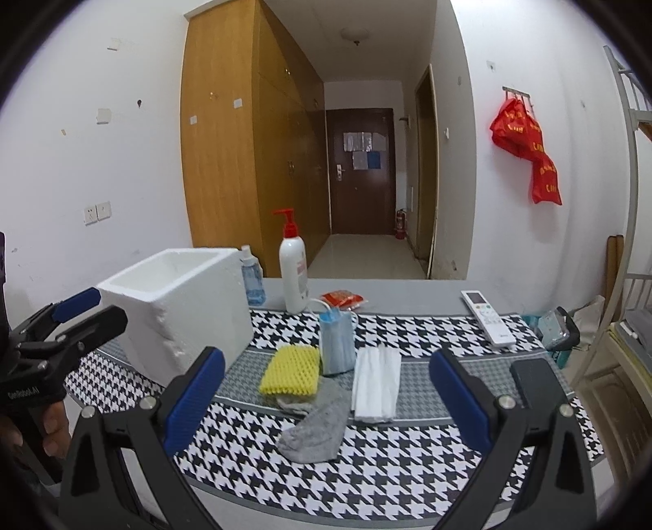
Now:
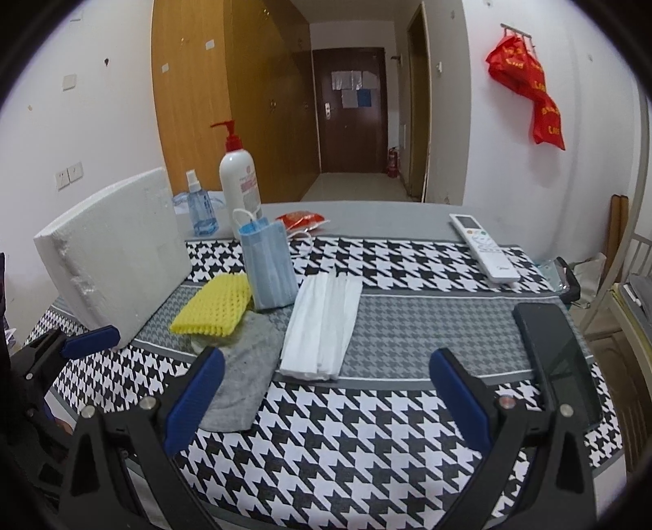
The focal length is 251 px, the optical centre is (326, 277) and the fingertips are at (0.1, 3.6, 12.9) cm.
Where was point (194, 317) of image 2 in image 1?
[281, 381]
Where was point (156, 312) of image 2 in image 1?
[227, 373]
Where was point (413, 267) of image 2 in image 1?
[435, 339]
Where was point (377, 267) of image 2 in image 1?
[408, 340]
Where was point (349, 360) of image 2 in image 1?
[398, 408]
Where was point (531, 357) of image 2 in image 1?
[523, 398]
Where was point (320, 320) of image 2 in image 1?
[379, 382]
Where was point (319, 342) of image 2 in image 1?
[381, 397]
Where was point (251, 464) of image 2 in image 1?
[339, 482]
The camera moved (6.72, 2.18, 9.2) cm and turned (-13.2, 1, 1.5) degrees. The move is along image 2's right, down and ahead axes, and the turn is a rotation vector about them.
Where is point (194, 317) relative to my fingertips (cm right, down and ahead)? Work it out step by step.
Same point in image 1: (281, 381)
Lens distortion: too large to triangulate
Depth by eye ≈ 20.6 cm
Right of the camera ≈ -12.2 cm
Down from the camera ≈ 3.7 cm
Offset = (right, down, depth) − fingertips = (-12.2, 3.7, 20.6) − (0.1, 3.6, 12.9) = (-12.3, 0.1, 7.7) cm
Between the fingers? no
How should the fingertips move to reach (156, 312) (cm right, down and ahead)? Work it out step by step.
Same point in image 1: (227, 373)
Lens distortion: too large to triangulate
Depth by eye ≈ 26.6 cm
Right of the camera ≈ -22.0 cm
Down from the camera ≈ 4.5 cm
Offset = (right, down, depth) − fingertips = (-22.0, 4.5, 26.6) − (0.1, 3.6, 12.9) = (-22.1, 0.9, 13.7) cm
Between the fingers? no
